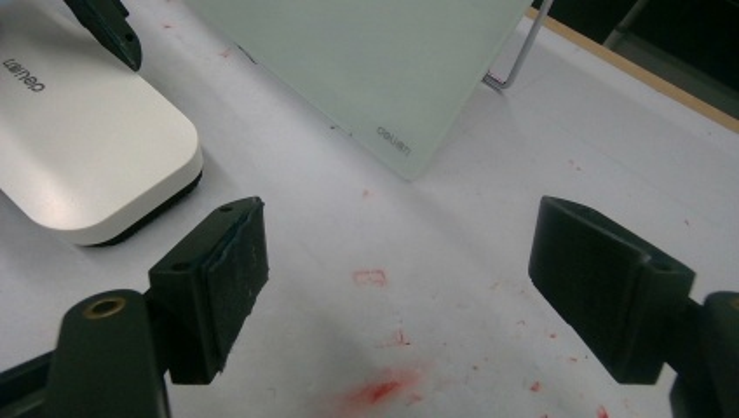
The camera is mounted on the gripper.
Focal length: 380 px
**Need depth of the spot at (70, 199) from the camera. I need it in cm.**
13.2 cm

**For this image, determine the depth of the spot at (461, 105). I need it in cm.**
17.6 cm

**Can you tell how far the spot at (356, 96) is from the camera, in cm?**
20.4 cm

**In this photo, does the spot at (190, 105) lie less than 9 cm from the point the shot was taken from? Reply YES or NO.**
NO

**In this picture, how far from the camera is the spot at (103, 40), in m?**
0.162 m

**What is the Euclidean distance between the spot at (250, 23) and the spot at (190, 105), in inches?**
2.8 in

